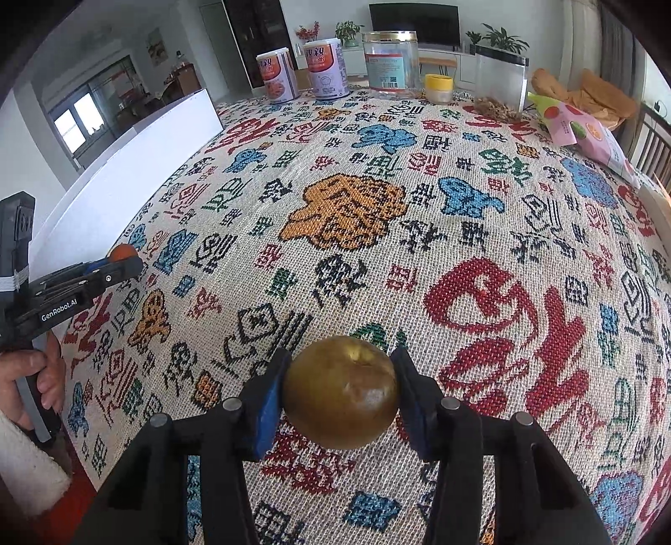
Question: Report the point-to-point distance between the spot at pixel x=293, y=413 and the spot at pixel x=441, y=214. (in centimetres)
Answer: 16.4 centimeters

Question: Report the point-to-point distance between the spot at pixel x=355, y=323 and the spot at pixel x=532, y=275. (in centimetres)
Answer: 12.1 centimeters

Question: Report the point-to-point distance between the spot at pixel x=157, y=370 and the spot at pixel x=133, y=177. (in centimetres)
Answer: 29.1 centimeters

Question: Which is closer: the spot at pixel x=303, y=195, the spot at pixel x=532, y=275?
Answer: the spot at pixel x=532, y=275

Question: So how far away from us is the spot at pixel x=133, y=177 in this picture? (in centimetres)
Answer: 25.3 centimeters

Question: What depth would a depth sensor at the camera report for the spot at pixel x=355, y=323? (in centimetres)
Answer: 14.2 centimeters

